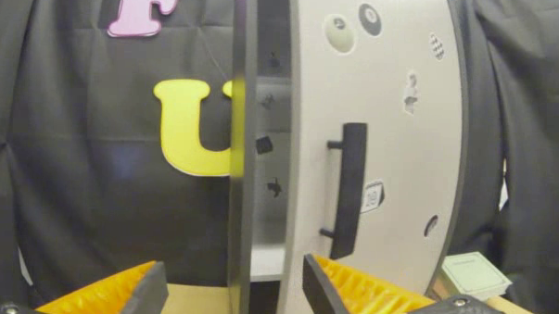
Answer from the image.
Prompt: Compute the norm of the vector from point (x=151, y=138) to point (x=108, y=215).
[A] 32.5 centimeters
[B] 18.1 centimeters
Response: [A] 32.5 centimeters

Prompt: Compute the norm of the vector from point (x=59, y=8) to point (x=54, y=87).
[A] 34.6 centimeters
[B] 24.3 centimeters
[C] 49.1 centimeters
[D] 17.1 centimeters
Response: [A] 34.6 centimeters

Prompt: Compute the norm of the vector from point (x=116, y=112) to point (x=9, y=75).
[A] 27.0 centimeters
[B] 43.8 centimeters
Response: [B] 43.8 centimeters

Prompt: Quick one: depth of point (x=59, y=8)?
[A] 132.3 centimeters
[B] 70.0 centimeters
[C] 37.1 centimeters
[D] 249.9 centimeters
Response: [B] 70.0 centimeters

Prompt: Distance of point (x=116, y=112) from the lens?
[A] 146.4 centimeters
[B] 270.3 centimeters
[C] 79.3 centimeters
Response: [C] 79.3 centimeters

